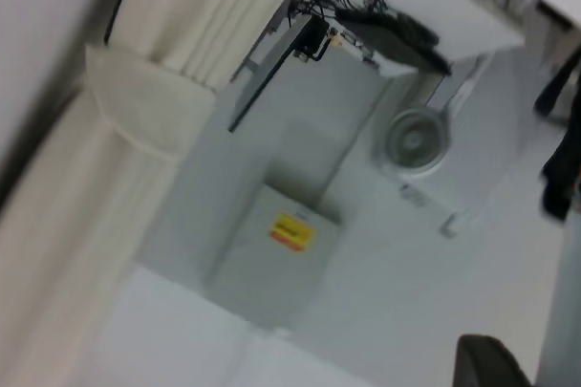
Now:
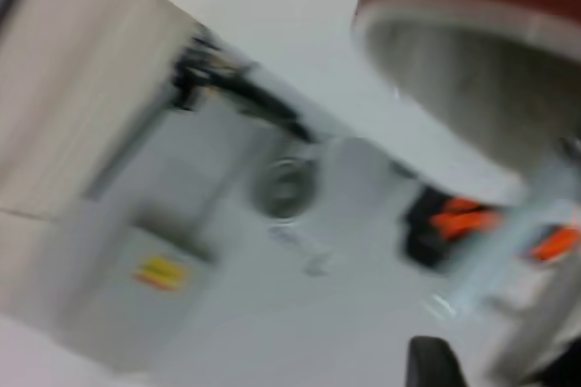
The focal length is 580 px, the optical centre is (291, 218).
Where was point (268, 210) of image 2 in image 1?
[400, 162]
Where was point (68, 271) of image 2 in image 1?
[204, 230]
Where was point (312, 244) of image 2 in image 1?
[443, 204]
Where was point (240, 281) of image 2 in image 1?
[367, 243]
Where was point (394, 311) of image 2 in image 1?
[533, 280]
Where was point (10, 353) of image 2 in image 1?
[153, 305]
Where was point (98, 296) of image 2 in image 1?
[232, 255]
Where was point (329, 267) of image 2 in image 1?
[460, 230]
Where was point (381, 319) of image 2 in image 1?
[518, 287]
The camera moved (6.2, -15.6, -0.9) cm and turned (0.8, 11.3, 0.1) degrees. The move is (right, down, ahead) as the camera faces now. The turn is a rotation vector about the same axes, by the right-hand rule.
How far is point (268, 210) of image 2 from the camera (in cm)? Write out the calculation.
In image 1: (400, 162)
Lens distortion: small
Corrected for the turn = (400, 162) rotated by (-0.8, -11.3, -0.1) degrees = (284, 171)
Shift in y = 171 − 210 = -39 px
Pixels from centre = 171 − 218 = -47 px
Depth = (focal length × move down − pixels from centre × move ahead) / shift = (580 × (-15.6) − (-47) × (-0.9)) / (-39) = (-9048 − 42.3) / (-39) = -9090.3 / (-39) = 233.1 cm
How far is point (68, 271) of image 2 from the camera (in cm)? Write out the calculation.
In image 1: (204, 230)
Lens distortion: small
Corrected for the turn = (204, 230) rotated by (-0.8, -11.3, -0.1) degrees = (82, 239)
Shift in y = 239 − 271 = -32 px
Pixels from centre = 239 − 218 = 21 px
Depth = (focal length × move down − pixels from centre × move ahead) / shift = (580 × (-15.6) − 21 × (-0.9)) / (-32) = (-9048 − (-18.9)) / (-32) = -9029.1 / (-32) = 282.2 cm
